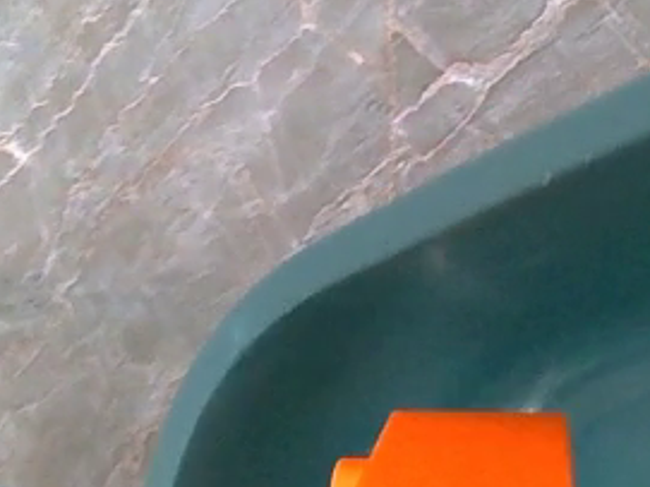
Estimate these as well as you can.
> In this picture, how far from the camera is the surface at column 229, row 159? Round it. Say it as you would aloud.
eight inches
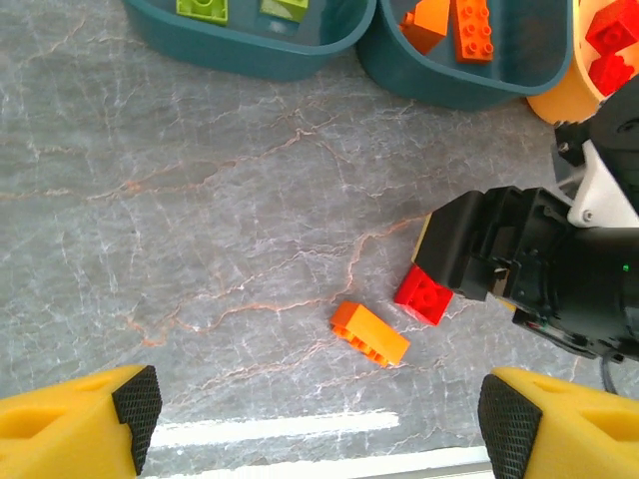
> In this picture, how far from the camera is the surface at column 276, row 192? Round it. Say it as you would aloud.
eleven inches
